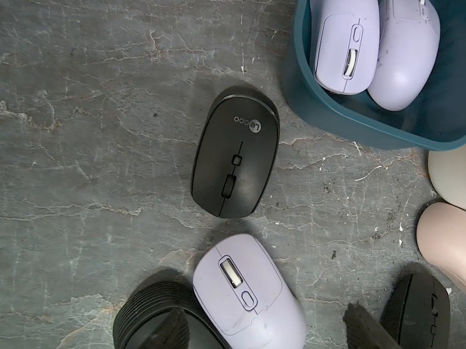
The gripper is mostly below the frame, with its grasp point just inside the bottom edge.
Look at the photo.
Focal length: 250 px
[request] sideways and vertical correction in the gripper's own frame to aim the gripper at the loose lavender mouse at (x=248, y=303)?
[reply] Left 1.3 centimetres / down 5.9 centimetres
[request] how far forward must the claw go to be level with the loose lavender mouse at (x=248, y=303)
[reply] About 5.7 centimetres
